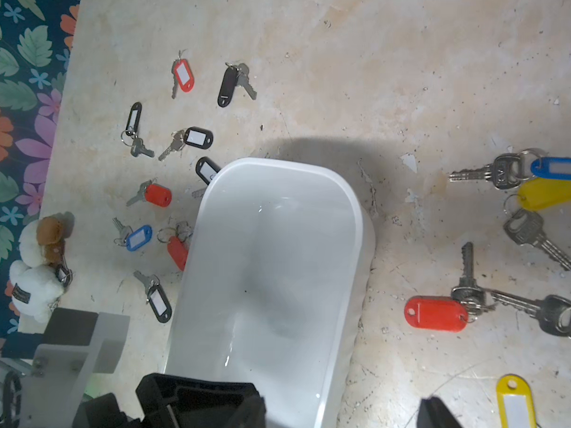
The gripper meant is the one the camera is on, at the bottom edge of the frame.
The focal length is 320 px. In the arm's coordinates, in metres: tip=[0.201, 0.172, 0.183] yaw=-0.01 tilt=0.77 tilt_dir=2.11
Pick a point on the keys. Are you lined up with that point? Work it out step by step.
Keys: at (436, 313)
Spot straight below the gripper: (428, 343)
Gap right in the picture ~ 0.008 m
Gap up in the picture ~ 0.022 m
Picture right, in the arm's axes = (cos(yaw), sin(yaw)) = (cos(-0.01), sin(-0.01)) = (1.000, -0.010)
Picture up, in the arm's axes = (-sin(yaw), cos(yaw)) = (0.010, 1.000)
Move = gap right * picture right + gap up * picture up = 0.008 * (1.000, -0.010) + 0.022 * (0.010, 1.000) = (0.008, 0.022) m
Target = tip + move = (0.201, 0.172) + (0.008, 0.022) = (0.209, 0.194) m
Length of the move = sqrt(0.008**2 + 0.022**2) = 0.023 m
Lined up (within 0.02 m)? 0.023 >= 0.02, so no
